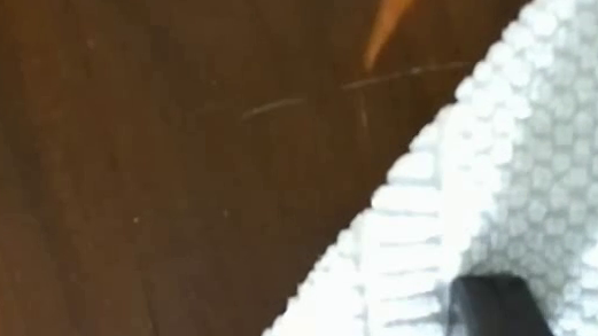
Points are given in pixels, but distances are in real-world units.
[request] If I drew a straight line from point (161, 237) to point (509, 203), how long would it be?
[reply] Approximately 76 millimeters
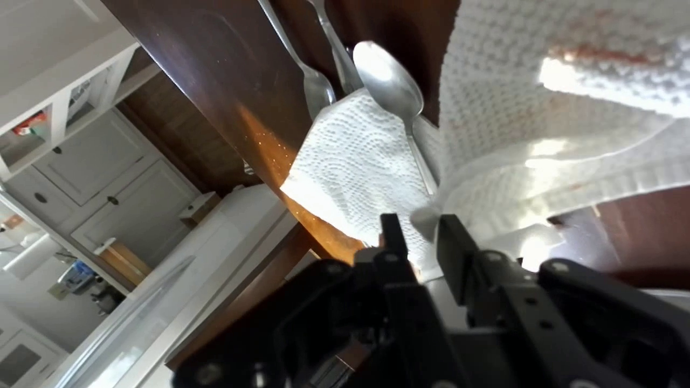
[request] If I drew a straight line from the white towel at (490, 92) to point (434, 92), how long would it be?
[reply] Approximately 42 millimeters
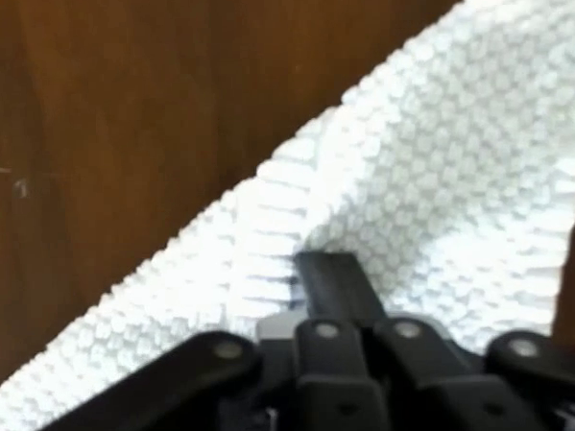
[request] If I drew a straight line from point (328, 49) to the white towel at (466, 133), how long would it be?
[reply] Approximately 40 millimeters
